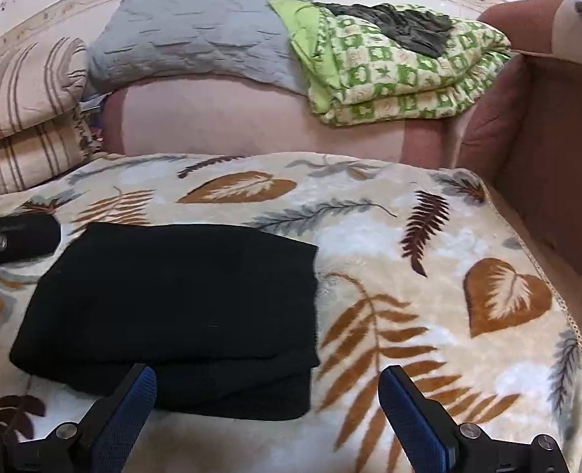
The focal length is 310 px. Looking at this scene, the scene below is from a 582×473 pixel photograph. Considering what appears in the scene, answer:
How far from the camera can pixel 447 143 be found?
0.618m

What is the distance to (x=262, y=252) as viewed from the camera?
0.218m

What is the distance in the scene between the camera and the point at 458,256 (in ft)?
1.071

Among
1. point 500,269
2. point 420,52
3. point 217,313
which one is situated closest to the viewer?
point 217,313

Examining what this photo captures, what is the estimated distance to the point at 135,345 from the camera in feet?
0.518

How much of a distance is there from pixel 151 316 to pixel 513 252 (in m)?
0.437

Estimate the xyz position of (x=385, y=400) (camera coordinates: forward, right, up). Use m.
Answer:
(0.097, 0.036, -0.058)

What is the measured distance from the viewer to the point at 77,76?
39.4 cm

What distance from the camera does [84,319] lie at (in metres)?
0.163

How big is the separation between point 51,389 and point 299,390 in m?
0.171

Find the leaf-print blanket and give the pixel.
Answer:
[431, 328]

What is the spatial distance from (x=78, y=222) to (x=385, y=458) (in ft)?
1.350

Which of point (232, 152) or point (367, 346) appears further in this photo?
point (232, 152)

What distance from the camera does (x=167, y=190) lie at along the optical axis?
0.415 m

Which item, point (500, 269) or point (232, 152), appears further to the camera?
point (232, 152)

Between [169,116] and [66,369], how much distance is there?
60.8 centimetres

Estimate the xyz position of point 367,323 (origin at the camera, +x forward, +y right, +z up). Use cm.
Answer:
(20.9, 5.6, -6.1)

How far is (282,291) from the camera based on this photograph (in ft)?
0.615
